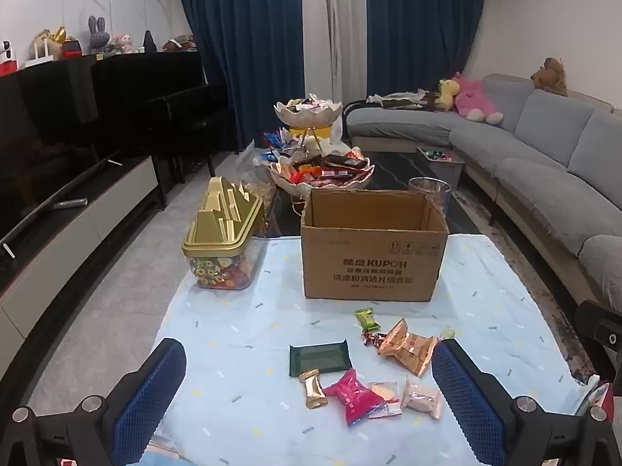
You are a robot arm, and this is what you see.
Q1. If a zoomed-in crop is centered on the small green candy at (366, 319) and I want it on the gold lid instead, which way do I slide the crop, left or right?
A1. left

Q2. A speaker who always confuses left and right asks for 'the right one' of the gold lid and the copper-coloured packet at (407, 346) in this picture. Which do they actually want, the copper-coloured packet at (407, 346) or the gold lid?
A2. the gold lid

